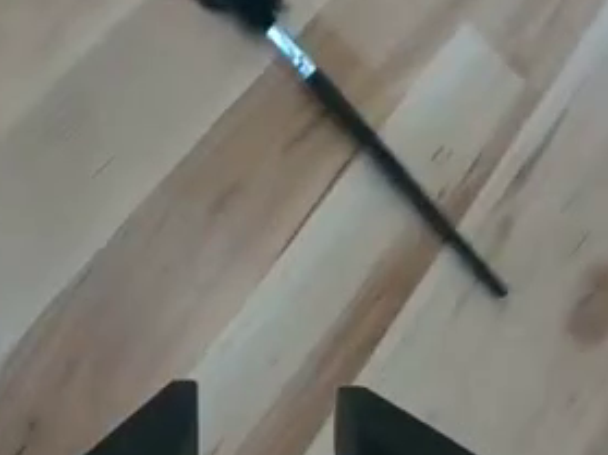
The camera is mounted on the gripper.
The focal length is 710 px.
### which is deeper point (443,192) or point (173,314)
point (443,192)

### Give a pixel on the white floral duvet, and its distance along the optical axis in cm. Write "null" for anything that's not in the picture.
null

### From where this photo was taken, how far away is point (404,20)?
27.9 centimeters

